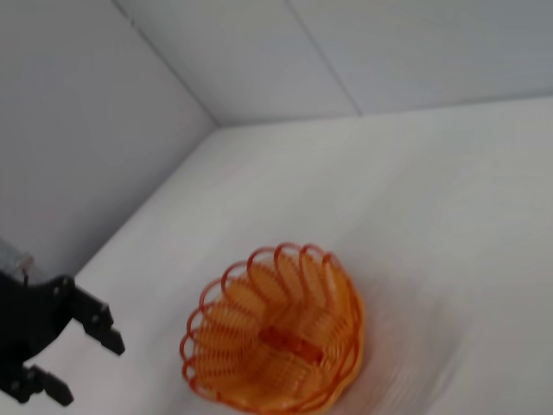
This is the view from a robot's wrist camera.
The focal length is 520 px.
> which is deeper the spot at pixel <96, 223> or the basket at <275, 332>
The spot at pixel <96, 223>
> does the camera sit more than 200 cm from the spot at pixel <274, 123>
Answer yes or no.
No
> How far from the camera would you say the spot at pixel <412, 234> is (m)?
0.424 m
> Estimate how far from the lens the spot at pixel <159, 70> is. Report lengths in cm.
89.5 cm
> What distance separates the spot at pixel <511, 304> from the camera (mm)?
324 mm
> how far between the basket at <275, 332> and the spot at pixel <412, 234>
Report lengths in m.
0.137 m
